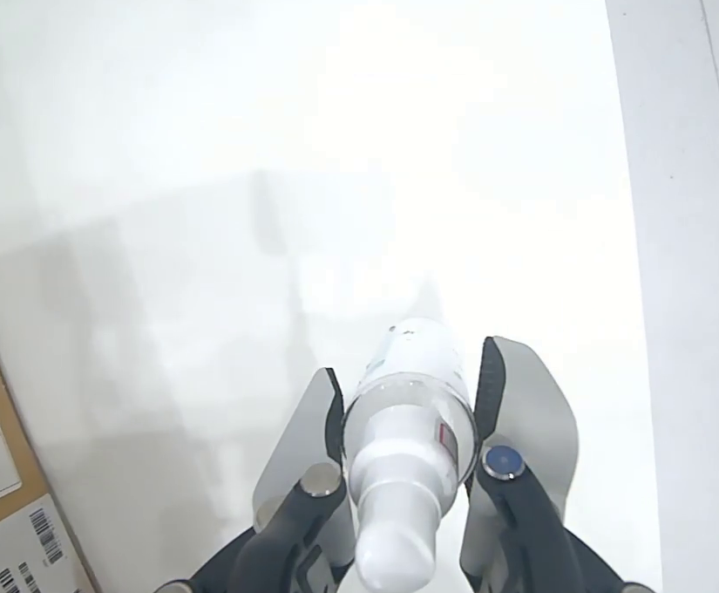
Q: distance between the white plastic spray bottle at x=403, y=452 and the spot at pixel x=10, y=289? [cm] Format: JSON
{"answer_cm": 26.4}
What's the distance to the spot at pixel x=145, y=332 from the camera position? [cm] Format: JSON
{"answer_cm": 24.5}
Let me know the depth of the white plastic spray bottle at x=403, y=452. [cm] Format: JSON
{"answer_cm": 8.3}
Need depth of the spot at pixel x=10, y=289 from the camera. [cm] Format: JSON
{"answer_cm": 25.3}
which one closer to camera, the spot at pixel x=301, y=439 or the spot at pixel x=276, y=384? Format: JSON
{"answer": "spot at pixel x=301, y=439"}
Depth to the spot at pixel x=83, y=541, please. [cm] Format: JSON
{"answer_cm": 26.5}
